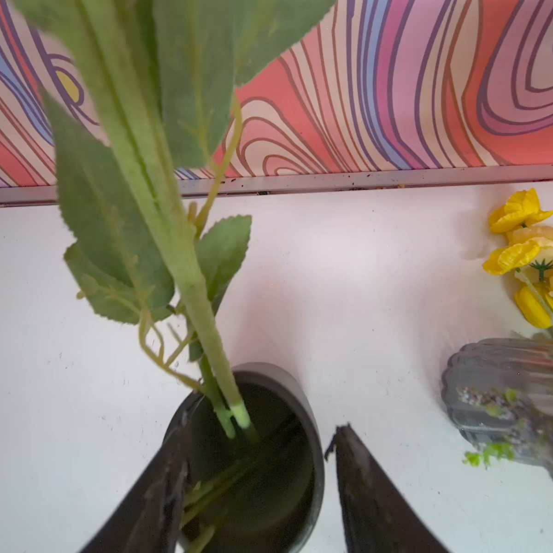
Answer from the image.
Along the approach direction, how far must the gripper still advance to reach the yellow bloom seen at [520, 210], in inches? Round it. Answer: 11in.
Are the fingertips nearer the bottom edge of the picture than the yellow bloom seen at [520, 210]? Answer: Yes.
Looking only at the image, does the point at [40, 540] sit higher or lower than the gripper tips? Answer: In the image, the point at [40, 540] appears lower than the gripper tips.
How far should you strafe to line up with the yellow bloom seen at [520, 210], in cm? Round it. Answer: For the yellow bloom seen at [520, 210]: 29cm right.
